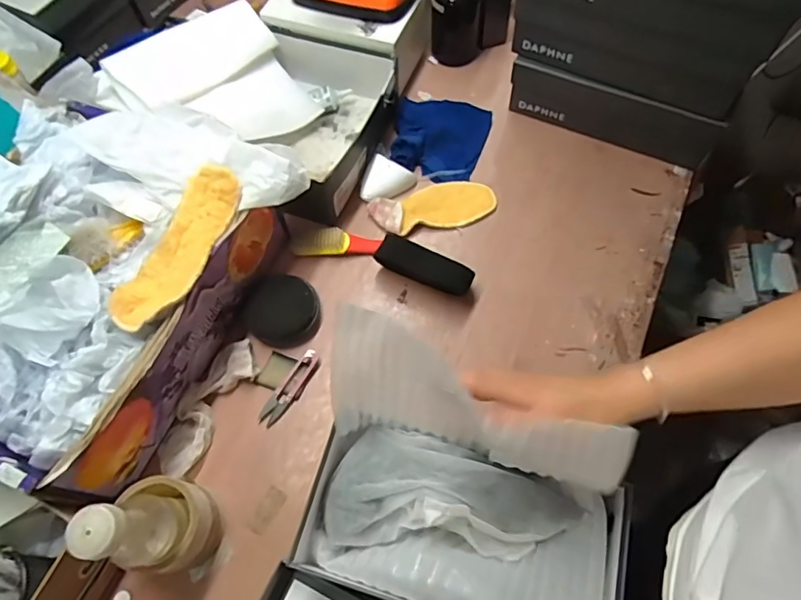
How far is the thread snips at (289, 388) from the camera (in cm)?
64.1
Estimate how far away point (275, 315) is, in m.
0.659
